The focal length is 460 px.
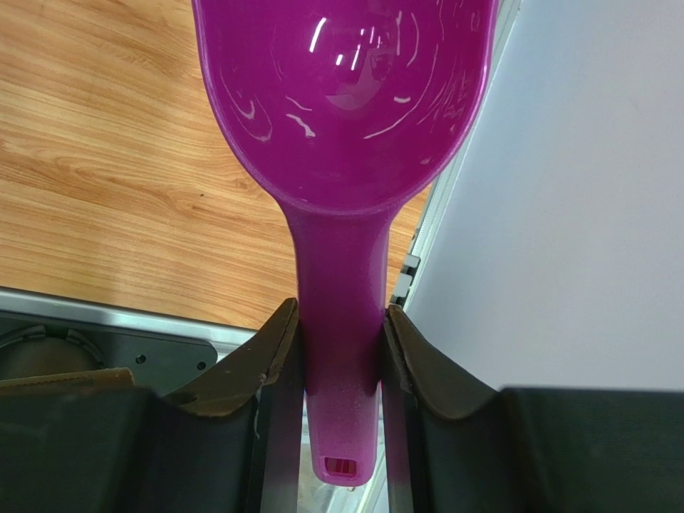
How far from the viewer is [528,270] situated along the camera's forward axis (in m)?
0.389

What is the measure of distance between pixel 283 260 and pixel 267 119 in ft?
0.800

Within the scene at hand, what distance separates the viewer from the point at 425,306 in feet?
1.500

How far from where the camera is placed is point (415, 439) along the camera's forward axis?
6.6 cm

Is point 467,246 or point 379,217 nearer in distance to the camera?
point 379,217

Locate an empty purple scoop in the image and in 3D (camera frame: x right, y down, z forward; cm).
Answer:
(346, 97), at (0.1, -3.3, 9.6)

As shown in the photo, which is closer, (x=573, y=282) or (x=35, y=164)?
(x=35, y=164)

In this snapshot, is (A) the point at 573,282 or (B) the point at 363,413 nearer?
(B) the point at 363,413

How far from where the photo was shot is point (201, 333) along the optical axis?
31.9cm

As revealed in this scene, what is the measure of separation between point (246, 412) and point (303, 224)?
52 mm

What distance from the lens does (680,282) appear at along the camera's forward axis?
0.305 m

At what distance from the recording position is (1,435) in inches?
1.27

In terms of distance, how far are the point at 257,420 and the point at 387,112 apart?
6.5 centimetres

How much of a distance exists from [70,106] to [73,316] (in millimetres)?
121

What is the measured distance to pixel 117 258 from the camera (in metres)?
0.279

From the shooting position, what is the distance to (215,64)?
97 mm

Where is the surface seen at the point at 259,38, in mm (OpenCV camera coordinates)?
(-17, -45, 94)

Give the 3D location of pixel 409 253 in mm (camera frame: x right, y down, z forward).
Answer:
(61, -3, 417)
